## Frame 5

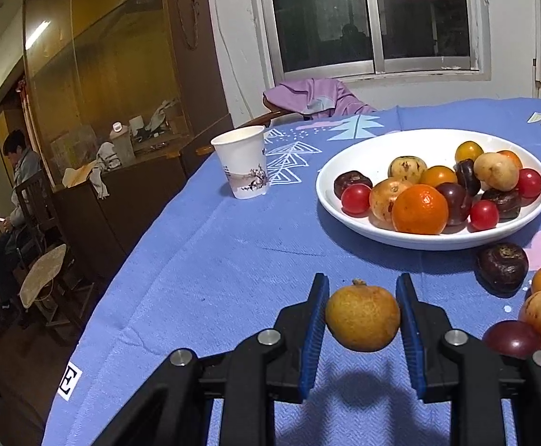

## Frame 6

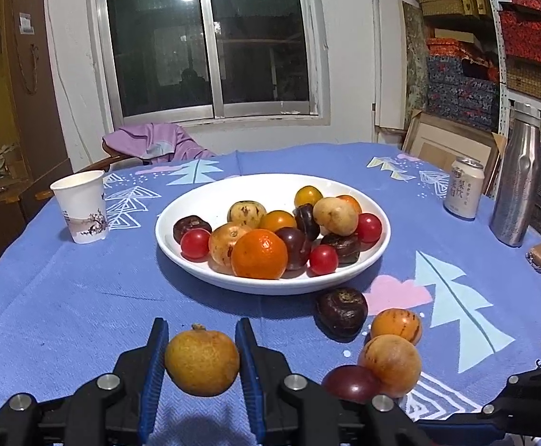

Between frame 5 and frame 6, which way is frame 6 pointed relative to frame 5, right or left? right
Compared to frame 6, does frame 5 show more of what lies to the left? yes
